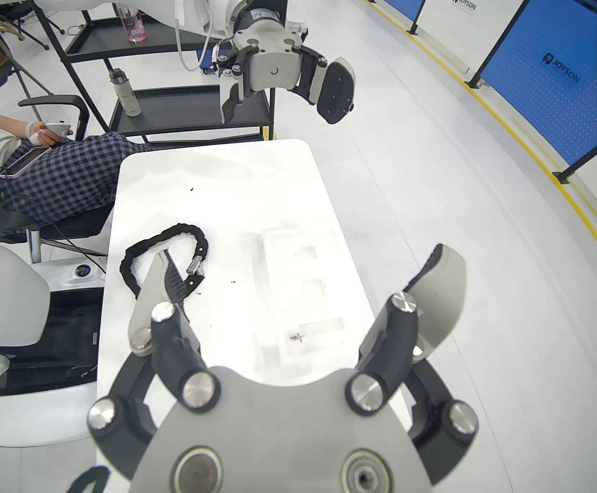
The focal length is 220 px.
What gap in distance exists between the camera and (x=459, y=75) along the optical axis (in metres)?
2.469

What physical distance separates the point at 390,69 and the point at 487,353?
2.751m

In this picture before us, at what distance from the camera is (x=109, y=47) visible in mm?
725

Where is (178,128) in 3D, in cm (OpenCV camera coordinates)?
(-53.4, -50.9, 104.3)

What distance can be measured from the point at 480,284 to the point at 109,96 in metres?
3.034

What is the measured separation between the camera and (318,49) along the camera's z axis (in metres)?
2.382

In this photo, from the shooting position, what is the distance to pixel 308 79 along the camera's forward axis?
9.36 inches

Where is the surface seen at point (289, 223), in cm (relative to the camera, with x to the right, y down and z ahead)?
(-0.6, -3.1, 61.1)

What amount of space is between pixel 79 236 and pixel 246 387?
0.932 meters

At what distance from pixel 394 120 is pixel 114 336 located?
230.8 centimetres

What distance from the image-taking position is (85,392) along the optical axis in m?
0.581

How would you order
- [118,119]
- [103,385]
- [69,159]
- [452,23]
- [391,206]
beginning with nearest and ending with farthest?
[103,385], [69,159], [118,119], [391,206], [452,23]

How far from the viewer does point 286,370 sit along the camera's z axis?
0.456 m

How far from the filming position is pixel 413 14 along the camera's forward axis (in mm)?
2725

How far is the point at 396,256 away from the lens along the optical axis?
1.292 metres

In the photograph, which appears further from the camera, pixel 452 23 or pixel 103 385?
pixel 452 23

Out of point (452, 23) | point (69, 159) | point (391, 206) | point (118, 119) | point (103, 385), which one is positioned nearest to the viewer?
point (103, 385)

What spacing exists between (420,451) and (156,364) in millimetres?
84

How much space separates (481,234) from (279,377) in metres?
1.652

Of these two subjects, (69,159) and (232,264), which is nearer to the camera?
(232,264)

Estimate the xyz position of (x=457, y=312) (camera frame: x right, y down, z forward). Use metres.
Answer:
(0.064, 0.029, 0.080)

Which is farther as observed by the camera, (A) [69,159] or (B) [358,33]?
(B) [358,33]

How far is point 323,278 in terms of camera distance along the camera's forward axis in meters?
0.526
